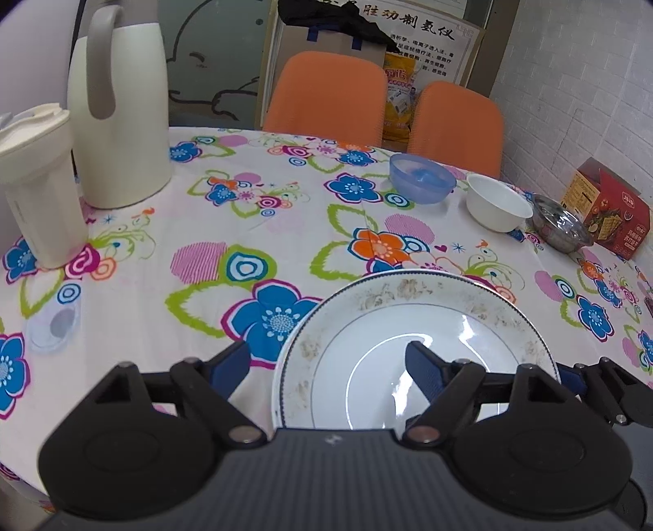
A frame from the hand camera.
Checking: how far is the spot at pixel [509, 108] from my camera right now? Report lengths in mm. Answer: 1045
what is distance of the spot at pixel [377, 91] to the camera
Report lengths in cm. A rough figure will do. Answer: 81
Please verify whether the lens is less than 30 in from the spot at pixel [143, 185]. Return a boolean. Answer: True
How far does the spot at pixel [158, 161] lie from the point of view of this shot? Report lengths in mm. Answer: 299
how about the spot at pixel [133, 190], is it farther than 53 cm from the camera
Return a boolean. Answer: False
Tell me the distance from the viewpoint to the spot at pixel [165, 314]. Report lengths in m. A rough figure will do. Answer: 0.20
